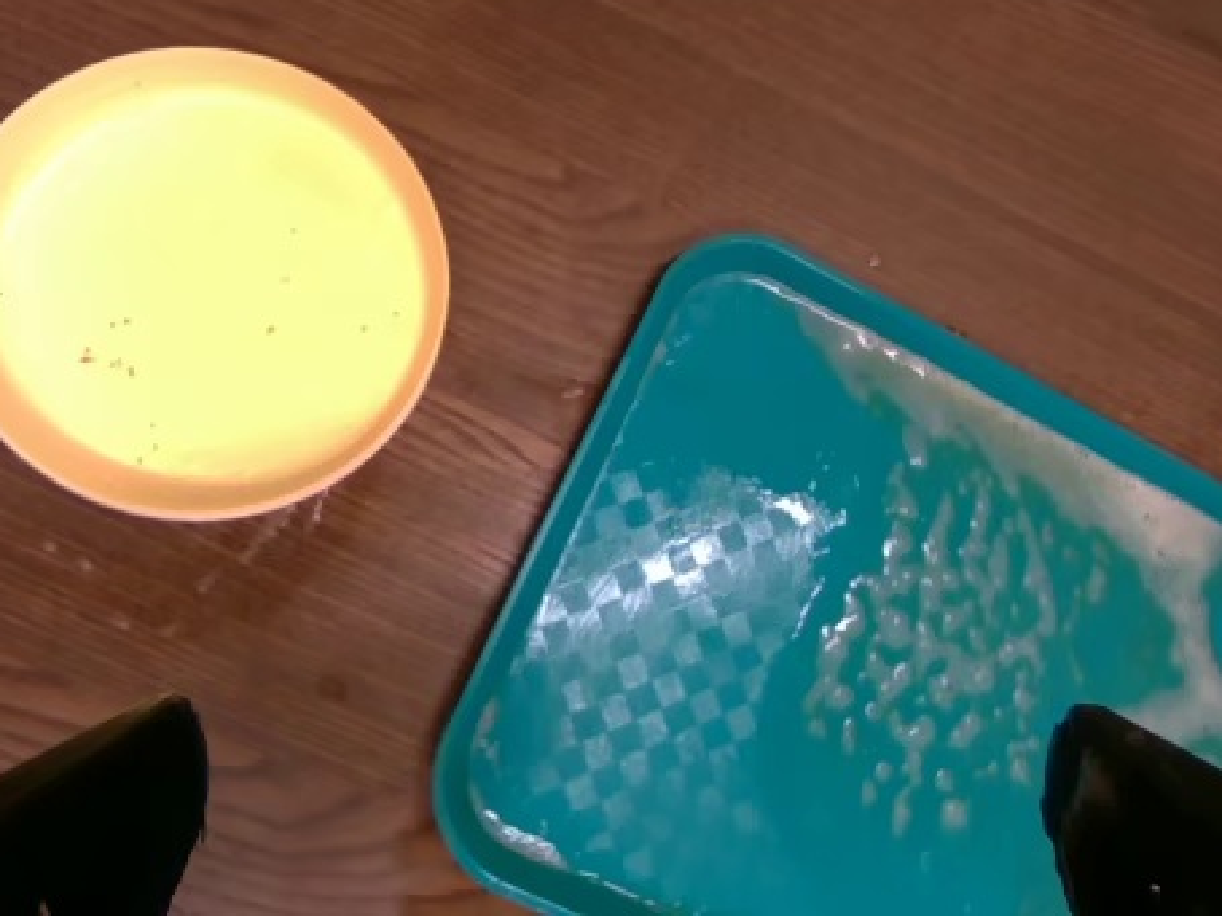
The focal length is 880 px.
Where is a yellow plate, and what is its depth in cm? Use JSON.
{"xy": [197, 280], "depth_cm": 35.3}
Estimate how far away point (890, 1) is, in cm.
46.2
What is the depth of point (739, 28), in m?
0.44
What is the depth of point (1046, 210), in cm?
46.1
